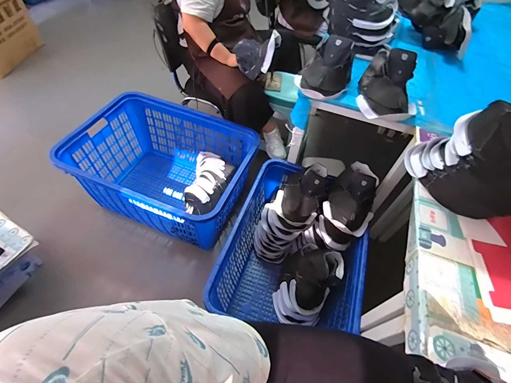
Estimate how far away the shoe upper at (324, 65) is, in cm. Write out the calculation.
Opposite edges: (352, 40), (309, 97)
Physical size ≈ 24.8 cm
Size in the image = √((352 − 309)² + (97 − 40)²) = 71 px
Focal length ≈ 270 px
Depth = focal length × physical size / size in the image = 270 × 24.8 / 71 = 94.3 cm
